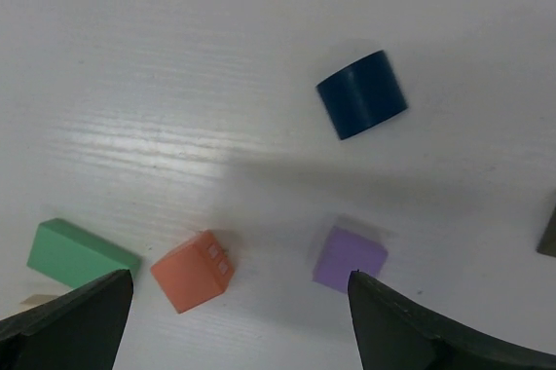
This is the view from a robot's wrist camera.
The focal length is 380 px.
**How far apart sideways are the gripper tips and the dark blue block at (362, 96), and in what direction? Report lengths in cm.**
right by 5.6

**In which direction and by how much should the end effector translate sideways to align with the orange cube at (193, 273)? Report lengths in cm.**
left by 2.4

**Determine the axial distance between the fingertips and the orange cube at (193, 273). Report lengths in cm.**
2.6

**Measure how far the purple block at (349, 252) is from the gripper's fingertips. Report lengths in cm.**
7.3

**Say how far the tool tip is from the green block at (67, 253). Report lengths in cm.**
12.0

